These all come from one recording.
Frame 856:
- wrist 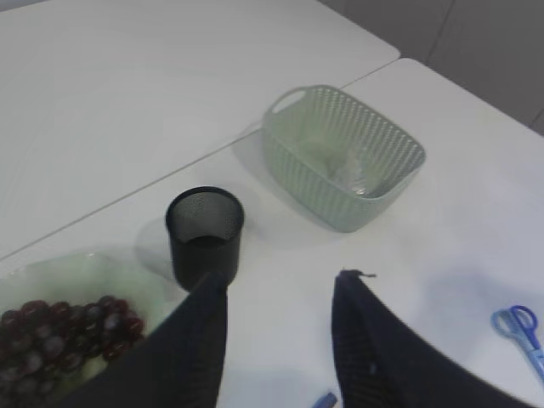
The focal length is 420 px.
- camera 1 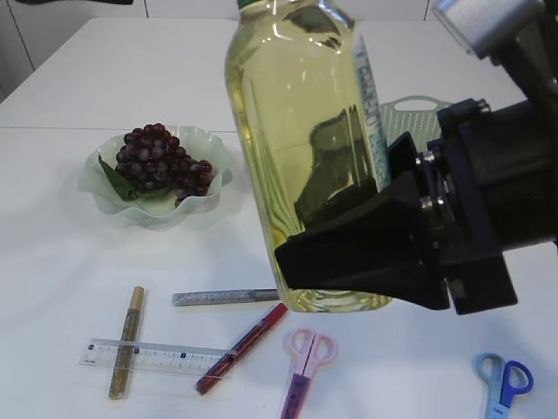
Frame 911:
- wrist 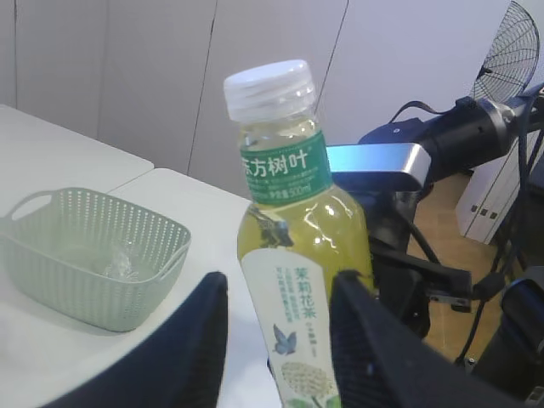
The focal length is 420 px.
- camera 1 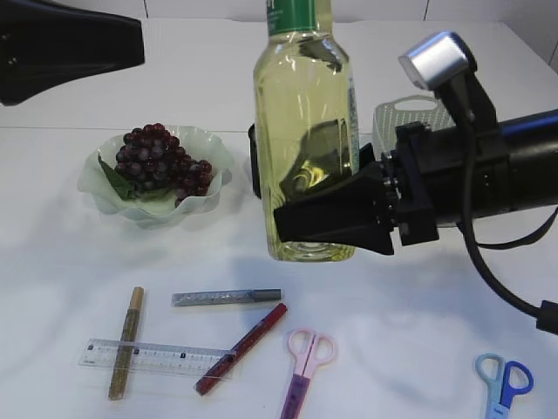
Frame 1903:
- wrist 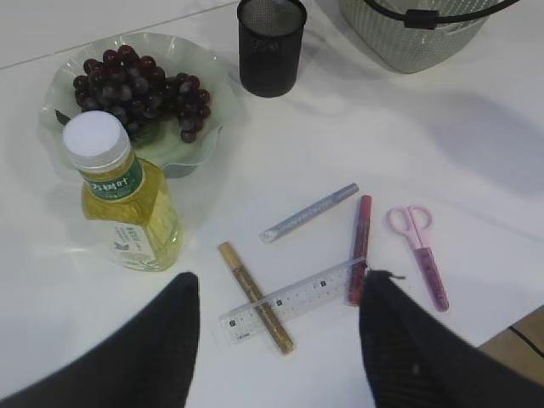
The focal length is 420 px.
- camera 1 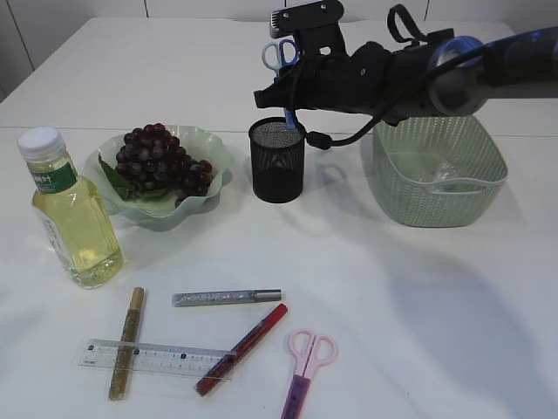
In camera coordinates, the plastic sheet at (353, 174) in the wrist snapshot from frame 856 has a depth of 0.618 m.
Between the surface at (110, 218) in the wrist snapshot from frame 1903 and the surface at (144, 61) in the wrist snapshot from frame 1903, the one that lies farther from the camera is the surface at (144, 61) in the wrist snapshot from frame 1903.
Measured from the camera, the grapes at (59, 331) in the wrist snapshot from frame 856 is 0.375 m away.
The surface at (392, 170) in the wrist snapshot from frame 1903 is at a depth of 0.519 m.
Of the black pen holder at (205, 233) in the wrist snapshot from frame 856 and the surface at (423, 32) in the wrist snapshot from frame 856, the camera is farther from the surface at (423, 32) in the wrist snapshot from frame 856.
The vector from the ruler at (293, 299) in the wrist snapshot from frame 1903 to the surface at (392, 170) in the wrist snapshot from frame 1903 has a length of 0.205 m.
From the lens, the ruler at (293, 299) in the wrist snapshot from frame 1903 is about 0.436 m away.
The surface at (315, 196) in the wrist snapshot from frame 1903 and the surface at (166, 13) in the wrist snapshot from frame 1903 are 0.373 m apart.
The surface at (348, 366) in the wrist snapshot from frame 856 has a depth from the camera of 0.101 m.
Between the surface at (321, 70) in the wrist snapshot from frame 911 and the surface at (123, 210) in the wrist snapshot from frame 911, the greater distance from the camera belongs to the surface at (321, 70) in the wrist snapshot from frame 911.
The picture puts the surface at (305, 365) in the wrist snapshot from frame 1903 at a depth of 0.406 m.
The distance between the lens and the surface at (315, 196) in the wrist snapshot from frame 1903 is 0.496 m.
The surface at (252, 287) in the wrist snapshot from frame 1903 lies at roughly 0.434 m from the camera.
